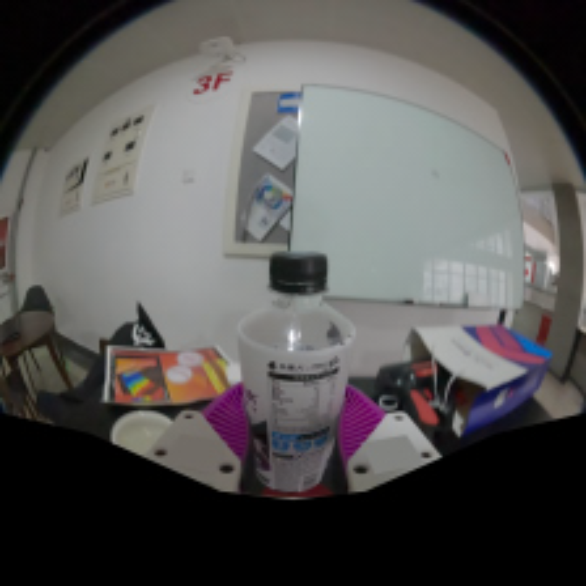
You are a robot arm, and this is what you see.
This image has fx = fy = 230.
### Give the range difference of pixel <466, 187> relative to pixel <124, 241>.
-51.9 cm

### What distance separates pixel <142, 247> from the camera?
117.4 cm

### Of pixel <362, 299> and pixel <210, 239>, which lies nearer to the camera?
pixel <362, 299>

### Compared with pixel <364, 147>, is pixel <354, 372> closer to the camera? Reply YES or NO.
NO

